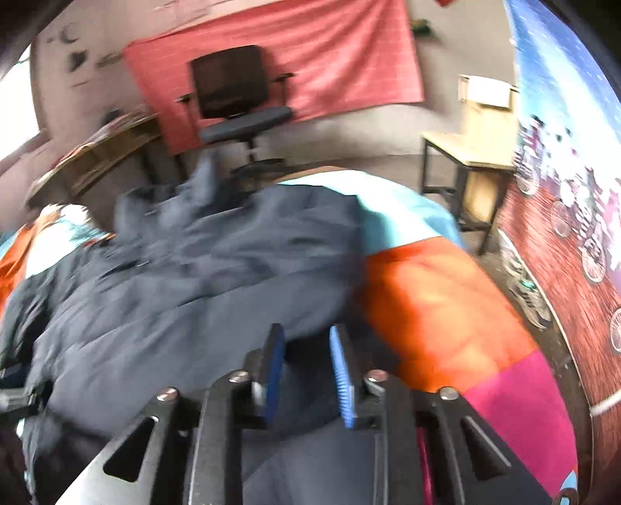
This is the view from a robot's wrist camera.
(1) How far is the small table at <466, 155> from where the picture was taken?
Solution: 54.7 centimetres.
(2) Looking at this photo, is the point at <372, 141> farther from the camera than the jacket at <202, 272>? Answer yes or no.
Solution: Yes
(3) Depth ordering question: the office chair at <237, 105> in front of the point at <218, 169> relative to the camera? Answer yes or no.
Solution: No
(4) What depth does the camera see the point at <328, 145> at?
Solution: 150.0 centimetres.
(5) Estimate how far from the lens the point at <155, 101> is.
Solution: I'd estimate 103.1 centimetres.
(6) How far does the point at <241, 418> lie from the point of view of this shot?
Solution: The point at <241, 418> sits about 6.5 centimetres away.
